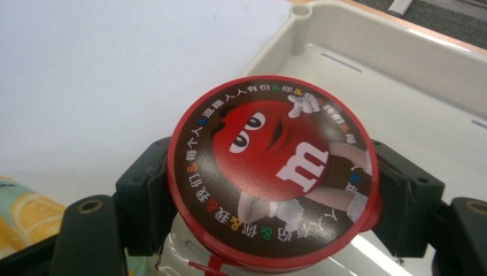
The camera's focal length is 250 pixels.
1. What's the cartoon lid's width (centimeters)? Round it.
6 cm
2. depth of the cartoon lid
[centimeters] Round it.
8 cm
